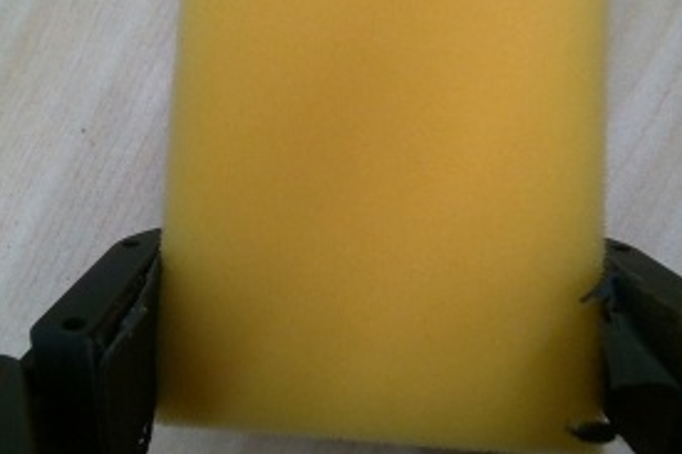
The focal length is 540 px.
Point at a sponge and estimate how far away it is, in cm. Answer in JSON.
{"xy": [383, 222], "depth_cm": 8.1}
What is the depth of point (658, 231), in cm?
11.3
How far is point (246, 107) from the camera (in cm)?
8.3
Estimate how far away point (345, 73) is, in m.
0.082
